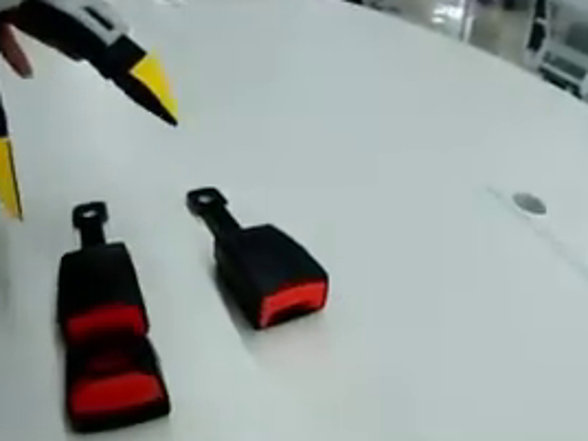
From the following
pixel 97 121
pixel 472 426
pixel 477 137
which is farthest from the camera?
pixel 477 137

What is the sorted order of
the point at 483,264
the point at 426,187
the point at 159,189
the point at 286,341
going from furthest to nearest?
1. the point at 426,187
2. the point at 159,189
3. the point at 483,264
4. the point at 286,341

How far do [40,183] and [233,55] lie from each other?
0.459 metres

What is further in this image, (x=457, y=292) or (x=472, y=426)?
(x=457, y=292)

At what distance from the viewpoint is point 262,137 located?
48.1cm

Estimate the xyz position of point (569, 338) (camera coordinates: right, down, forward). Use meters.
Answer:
(0.204, 0.078, 0.286)

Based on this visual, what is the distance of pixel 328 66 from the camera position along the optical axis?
73.2 centimetres

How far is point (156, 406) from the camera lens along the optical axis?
0.201 metres

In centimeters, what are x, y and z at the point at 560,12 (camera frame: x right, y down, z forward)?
(180.0, -137.9, 244.8)

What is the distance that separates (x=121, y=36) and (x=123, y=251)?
14.1 centimetres

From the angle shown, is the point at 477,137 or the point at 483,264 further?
the point at 477,137

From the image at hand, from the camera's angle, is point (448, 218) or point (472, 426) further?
point (448, 218)

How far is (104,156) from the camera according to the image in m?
0.423

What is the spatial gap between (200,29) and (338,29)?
0.320 m

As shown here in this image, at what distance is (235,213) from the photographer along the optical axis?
1.183ft

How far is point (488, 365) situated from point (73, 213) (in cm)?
31.7

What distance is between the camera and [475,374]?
0.255 meters

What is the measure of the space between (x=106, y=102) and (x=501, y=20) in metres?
5.669

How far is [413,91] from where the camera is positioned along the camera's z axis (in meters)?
0.678

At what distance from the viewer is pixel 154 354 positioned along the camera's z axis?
21.7 centimetres

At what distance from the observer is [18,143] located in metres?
0.441

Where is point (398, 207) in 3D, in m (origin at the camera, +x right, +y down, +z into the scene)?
(0.090, -0.012, 0.394)

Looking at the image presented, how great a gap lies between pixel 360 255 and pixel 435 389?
11.9 cm
